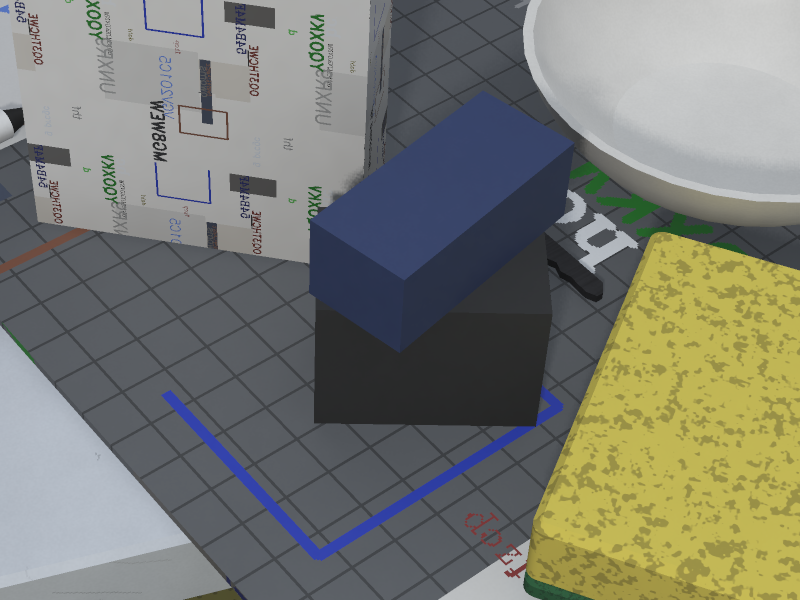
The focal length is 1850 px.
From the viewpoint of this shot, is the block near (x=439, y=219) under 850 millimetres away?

yes

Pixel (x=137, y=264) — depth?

The estimated depth of pixel (x=137, y=264) from the camera is 518 millimetres.

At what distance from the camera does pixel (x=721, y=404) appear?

Along the camera's viewing axis, pixel (x=721, y=404) is 455 millimetres out.

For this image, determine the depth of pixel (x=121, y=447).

Relative to the camera, pixel (x=121, y=447) sits at a depth of 473 millimetres.

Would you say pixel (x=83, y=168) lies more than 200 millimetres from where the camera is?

yes

